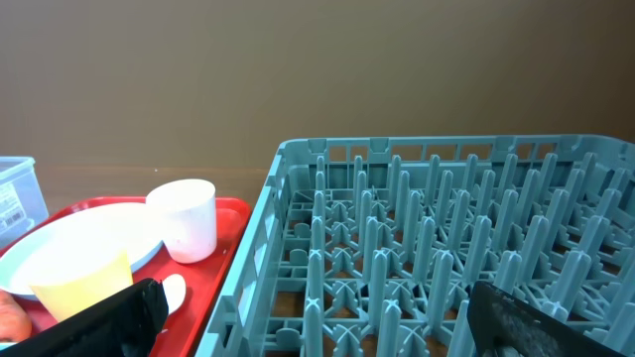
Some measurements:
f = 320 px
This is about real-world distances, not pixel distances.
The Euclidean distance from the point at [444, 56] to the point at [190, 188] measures 46.2 cm.
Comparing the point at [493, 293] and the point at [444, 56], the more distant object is the point at [444, 56].
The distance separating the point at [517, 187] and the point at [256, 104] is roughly 45.7 cm.
